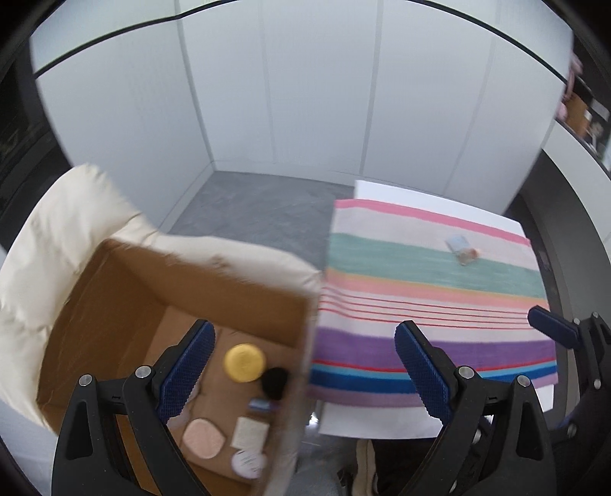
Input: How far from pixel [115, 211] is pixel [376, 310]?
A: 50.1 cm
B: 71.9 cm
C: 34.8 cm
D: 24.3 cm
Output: A
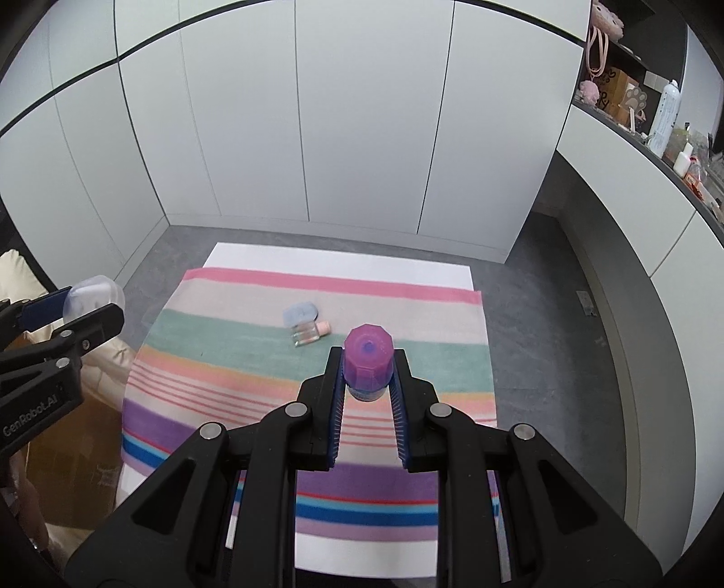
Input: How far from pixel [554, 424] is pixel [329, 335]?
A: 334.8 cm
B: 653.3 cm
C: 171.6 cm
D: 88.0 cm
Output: D
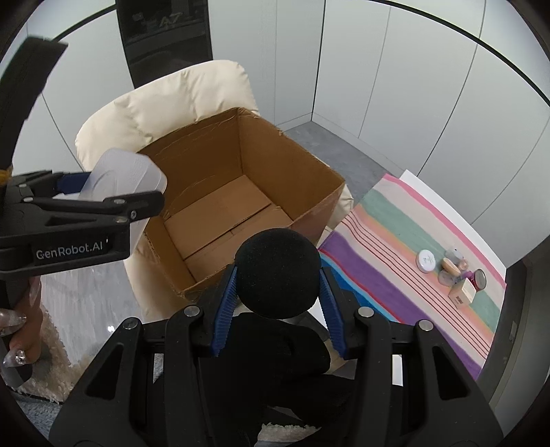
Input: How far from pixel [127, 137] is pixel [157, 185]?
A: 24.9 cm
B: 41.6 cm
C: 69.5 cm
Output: B
